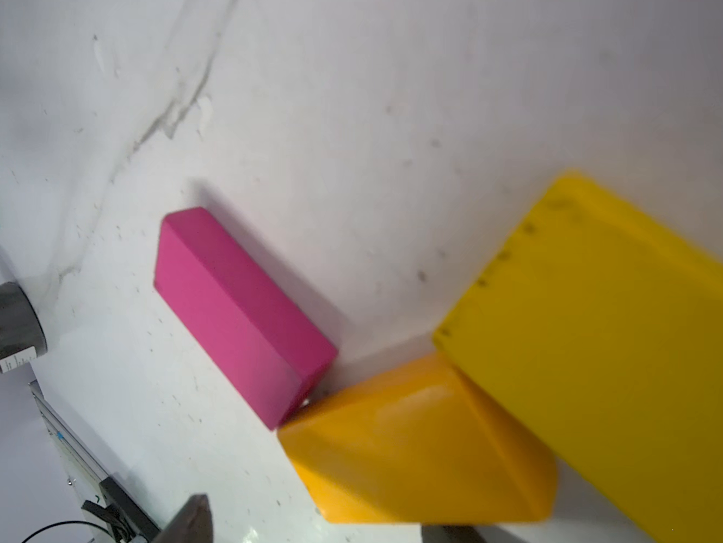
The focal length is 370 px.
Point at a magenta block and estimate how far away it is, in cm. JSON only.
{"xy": [239, 312], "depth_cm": 9.3}
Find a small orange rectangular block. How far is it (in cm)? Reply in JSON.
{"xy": [415, 443], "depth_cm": 7.2}
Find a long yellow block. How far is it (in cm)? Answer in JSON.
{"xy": [647, 391], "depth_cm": 4.8}
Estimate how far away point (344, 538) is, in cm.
12.9
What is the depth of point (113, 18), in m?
0.110
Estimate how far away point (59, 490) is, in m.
0.564
